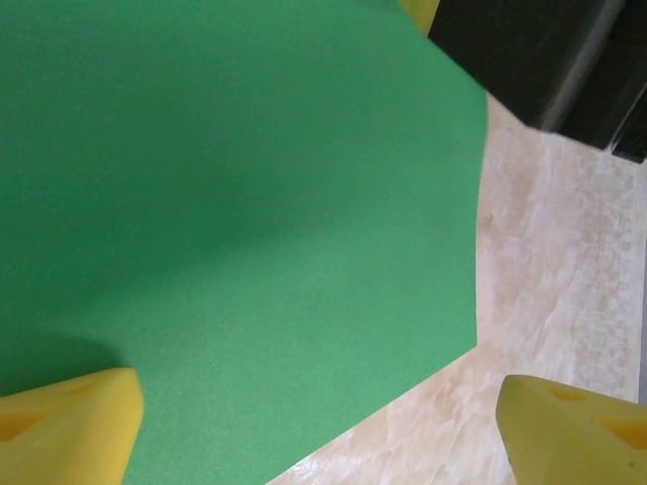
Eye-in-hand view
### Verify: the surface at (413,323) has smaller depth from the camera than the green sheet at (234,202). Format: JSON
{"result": false}

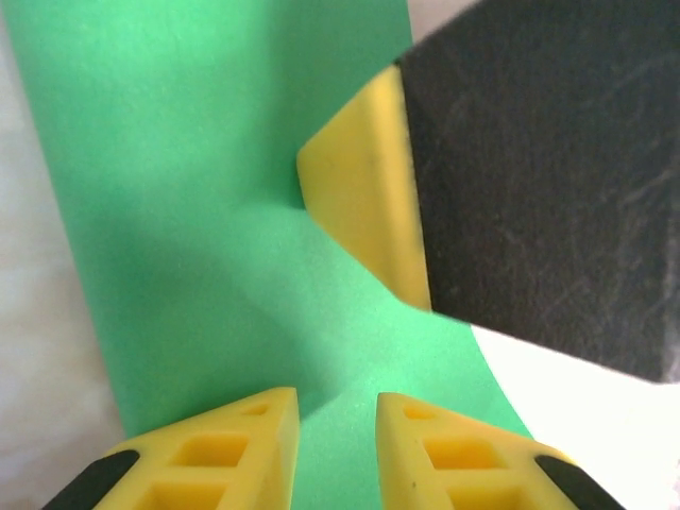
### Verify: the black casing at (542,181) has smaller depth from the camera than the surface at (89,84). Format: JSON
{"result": true}

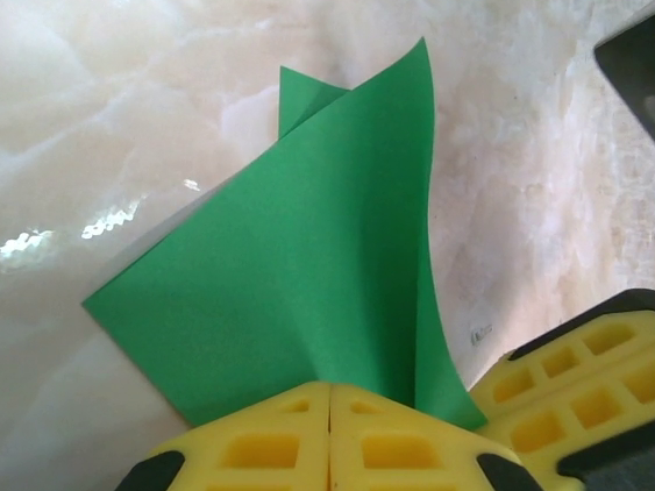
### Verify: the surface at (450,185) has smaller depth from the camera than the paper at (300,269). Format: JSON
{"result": false}

